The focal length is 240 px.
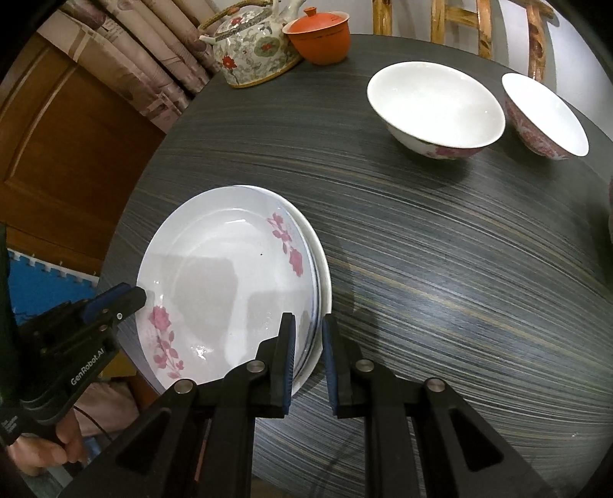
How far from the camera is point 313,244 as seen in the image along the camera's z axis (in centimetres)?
14.6

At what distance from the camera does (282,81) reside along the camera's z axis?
0.852ft

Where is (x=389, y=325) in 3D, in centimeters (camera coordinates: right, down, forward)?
(5.9, 4.6, 15.4)

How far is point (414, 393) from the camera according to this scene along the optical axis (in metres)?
0.07

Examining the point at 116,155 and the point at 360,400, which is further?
the point at 116,155

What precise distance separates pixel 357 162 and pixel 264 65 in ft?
0.71

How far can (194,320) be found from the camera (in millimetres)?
180

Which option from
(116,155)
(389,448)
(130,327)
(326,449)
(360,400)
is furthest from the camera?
(116,155)

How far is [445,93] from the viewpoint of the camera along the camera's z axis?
14.3 centimetres

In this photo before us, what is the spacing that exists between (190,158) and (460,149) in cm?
30.3

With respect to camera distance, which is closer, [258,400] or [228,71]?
[258,400]

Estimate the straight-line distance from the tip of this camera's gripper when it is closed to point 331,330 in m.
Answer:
0.03

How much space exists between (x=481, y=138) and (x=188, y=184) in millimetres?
306

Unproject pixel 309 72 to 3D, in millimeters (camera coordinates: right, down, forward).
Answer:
(6, -257, 250)

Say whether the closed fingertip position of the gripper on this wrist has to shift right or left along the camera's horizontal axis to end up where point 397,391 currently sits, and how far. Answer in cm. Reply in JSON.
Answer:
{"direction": "right", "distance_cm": 2.8}

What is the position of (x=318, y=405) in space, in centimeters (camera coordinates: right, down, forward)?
(1.0, 10.9, 15.3)

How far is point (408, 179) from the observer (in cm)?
17.5

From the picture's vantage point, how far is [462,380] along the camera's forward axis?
4.96 inches

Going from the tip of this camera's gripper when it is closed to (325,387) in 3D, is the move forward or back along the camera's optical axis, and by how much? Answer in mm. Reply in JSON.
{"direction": "forward", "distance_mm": 26}

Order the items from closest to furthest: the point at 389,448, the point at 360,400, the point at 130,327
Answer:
the point at 389,448 < the point at 360,400 < the point at 130,327

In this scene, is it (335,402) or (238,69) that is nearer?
(335,402)

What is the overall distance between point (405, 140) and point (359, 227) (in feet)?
0.25

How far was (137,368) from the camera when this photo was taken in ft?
0.71

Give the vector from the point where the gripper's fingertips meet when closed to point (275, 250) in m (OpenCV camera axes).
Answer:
(-0.022, -0.043, 0.035)

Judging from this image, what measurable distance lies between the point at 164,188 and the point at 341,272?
26.3cm

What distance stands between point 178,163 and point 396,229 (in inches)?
11.42

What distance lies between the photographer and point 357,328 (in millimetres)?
160
